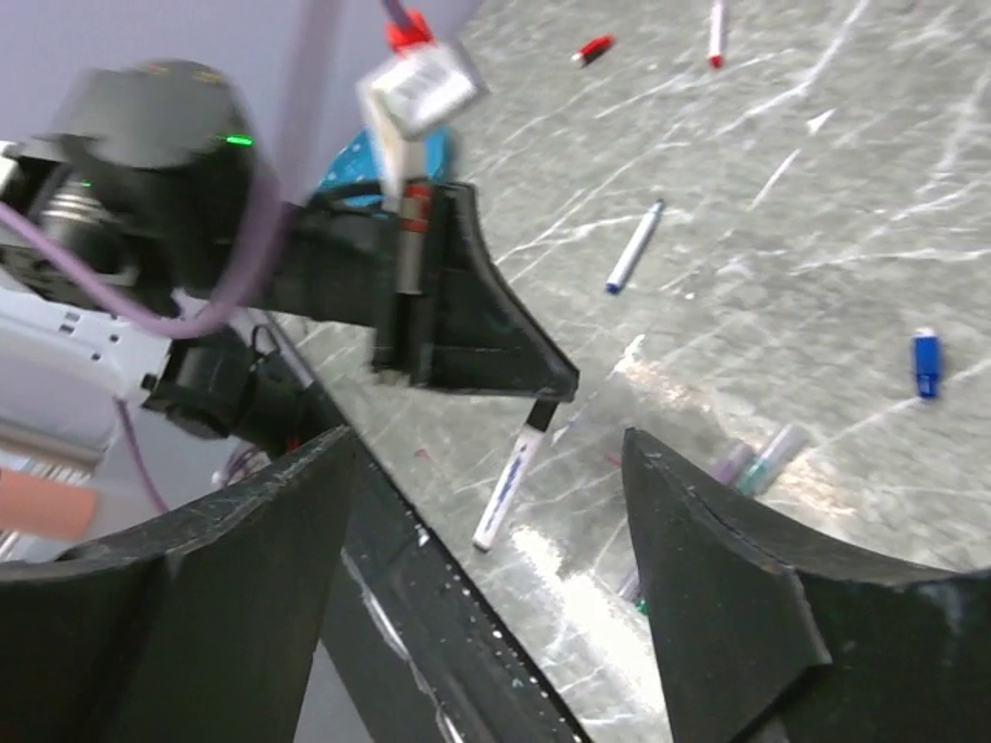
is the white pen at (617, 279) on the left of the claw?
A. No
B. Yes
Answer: A
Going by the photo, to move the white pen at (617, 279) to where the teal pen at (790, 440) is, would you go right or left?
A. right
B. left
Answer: A
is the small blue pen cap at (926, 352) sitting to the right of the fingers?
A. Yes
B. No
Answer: A
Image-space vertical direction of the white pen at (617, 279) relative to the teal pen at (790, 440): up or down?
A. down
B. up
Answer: B
